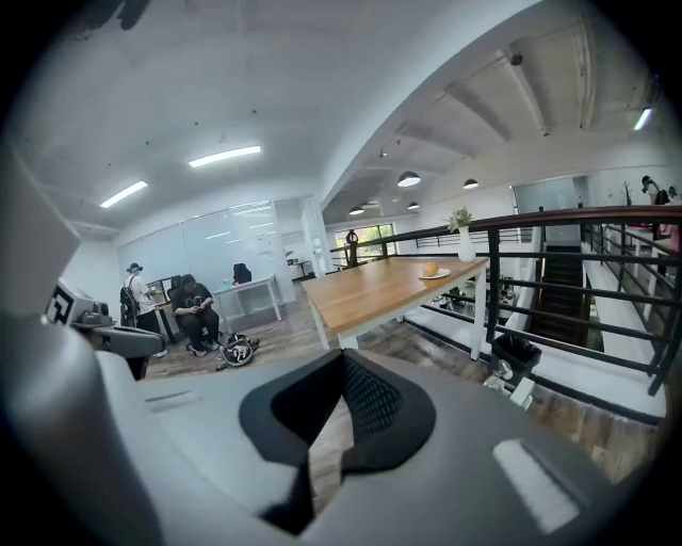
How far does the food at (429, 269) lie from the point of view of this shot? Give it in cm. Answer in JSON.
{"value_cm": 70}
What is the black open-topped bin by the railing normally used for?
It is normally used for holding rubbish.
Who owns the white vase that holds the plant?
I can't tell from the photo who owns the vase.
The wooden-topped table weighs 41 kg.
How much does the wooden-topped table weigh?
The wooden-topped table weighs 41 kg.
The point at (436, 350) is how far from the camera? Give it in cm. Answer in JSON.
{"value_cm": 117}
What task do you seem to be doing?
Possibly approaching the table to pick something up
